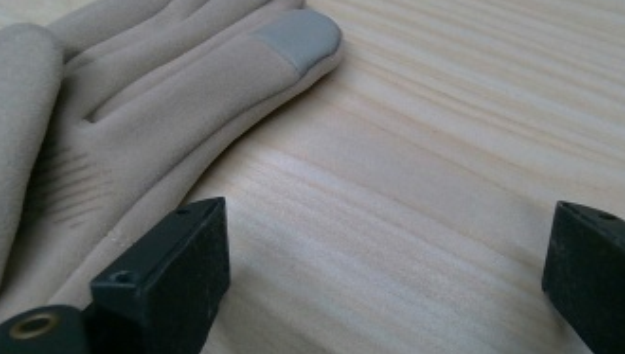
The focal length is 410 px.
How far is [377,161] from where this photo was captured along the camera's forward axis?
0.398ft

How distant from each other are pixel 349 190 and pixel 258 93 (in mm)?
39

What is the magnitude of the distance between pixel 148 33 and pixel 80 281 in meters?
0.081

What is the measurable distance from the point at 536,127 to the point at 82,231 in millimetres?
133

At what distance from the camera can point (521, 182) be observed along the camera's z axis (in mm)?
113

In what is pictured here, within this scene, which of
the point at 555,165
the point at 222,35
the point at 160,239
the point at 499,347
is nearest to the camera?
the point at 160,239

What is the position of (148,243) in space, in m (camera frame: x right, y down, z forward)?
(-0.027, 0.011, 0.069)

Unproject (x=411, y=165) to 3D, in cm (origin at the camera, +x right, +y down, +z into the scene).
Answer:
(3.0, -0.3, 12.0)

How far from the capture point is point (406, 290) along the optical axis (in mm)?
102

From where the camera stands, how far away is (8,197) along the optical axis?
0.330 feet

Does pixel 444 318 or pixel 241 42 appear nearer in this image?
pixel 444 318

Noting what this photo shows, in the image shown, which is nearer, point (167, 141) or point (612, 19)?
point (167, 141)

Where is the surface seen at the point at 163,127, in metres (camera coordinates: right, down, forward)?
(-0.040, -0.013, 0.117)

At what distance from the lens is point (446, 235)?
0.354ft

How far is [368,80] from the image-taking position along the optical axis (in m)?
0.137

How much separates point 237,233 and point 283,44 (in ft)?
0.193

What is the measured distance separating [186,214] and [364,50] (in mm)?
93

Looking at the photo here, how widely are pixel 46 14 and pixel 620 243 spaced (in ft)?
0.629

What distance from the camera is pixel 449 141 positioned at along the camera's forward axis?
0.403ft

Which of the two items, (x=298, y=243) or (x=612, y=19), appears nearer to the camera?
(x=298, y=243)

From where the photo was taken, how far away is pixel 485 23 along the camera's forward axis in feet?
0.481

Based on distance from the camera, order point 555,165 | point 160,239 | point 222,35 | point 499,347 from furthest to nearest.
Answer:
point 222,35
point 555,165
point 499,347
point 160,239

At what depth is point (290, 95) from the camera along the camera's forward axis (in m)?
0.128
